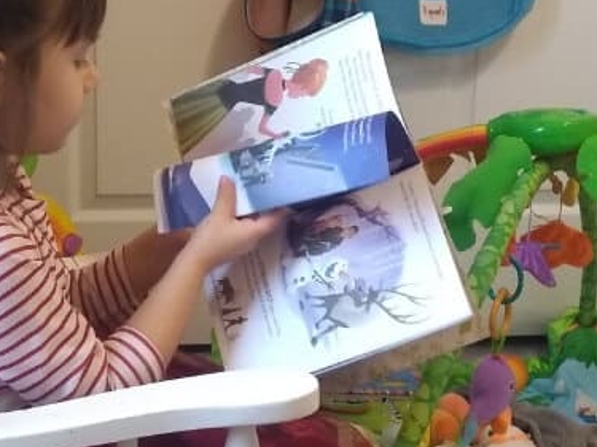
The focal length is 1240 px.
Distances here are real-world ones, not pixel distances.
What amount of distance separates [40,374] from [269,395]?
0.63 feet

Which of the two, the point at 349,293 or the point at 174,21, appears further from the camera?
the point at 174,21

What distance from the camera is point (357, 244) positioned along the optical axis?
927 millimetres

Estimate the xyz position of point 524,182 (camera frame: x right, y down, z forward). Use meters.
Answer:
(0.23, -0.04, 1.27)

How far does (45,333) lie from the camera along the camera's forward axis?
86 centimetres

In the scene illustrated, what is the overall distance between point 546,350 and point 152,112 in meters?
0.74

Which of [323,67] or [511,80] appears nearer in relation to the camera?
[323,67]

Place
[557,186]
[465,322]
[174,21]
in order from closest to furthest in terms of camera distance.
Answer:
[465,322] < [557,186] < [174,21]

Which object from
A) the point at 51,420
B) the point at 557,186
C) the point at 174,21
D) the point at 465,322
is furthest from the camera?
the point at 174,21

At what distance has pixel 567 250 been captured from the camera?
1494 mm

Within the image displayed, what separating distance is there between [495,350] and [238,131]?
0.49 metres

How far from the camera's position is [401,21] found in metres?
1.84

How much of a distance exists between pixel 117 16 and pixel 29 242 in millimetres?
1007

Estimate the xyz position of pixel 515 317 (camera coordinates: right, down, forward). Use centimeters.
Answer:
(36, 16, 207)

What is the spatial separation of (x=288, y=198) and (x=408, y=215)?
9 centimetres

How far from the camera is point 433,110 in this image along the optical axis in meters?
1.95

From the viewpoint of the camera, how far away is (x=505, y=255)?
1267mm

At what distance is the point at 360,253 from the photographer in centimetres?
92

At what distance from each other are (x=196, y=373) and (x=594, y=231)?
0.61m

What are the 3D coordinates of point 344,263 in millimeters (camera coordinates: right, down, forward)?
(34, 30, 926)

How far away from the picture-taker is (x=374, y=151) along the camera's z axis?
0.86 meters

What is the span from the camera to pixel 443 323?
0.87 meters

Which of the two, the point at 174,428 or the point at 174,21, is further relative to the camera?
the point at 174,21
